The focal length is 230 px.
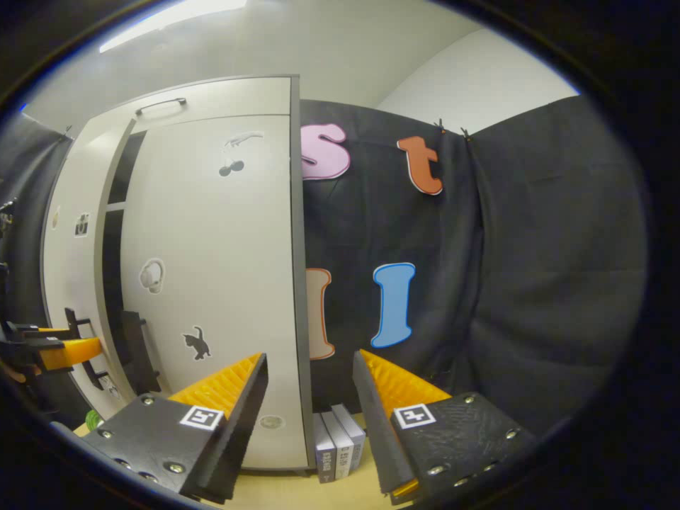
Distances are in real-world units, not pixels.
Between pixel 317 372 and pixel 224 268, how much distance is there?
48.7cm

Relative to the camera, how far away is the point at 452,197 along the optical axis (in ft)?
2.395

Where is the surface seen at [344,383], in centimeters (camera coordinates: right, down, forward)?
(2.7, 44.2, 59.1)

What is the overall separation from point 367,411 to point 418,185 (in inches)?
28.85

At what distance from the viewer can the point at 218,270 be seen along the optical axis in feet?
0.830

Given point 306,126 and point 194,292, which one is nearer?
point 194,292

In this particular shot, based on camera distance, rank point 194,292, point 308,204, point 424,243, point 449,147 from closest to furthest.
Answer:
1. point 194,292
2. point 308,204
3. point 424,243
4. point 449,147

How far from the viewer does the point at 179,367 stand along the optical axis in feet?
0.727

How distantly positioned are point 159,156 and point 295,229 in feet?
0.847

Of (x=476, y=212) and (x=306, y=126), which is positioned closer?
(x=306, y=126)

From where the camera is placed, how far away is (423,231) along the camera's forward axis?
68.2 centimetres

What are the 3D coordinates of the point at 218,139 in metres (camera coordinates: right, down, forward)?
(-0.174, -0.199, 0.263)

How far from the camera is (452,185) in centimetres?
73.7

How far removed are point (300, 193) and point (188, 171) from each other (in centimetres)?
16.9

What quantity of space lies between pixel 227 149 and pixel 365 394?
35.6 cm

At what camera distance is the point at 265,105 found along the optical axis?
294 millimetres

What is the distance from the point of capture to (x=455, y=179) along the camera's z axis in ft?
2.441

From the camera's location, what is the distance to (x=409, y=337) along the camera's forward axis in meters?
0.666

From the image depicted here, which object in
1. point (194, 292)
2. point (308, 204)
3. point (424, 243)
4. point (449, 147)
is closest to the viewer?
point (194, 292)

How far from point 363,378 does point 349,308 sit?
0.494 meters

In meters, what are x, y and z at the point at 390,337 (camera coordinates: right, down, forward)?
(0.161, 0.283, 0.642)

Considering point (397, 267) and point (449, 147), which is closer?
point (397, 267)

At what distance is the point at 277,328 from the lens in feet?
0.887
